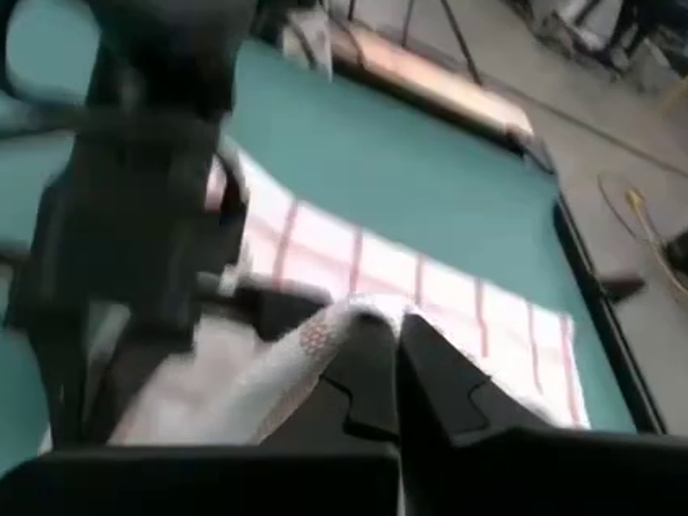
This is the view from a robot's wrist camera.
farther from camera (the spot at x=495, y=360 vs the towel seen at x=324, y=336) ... spot at x=495, y=360
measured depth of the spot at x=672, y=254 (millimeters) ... 2763
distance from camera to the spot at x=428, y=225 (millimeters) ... 469
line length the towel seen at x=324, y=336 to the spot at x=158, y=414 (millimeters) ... 196
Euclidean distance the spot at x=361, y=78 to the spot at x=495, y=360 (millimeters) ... 330
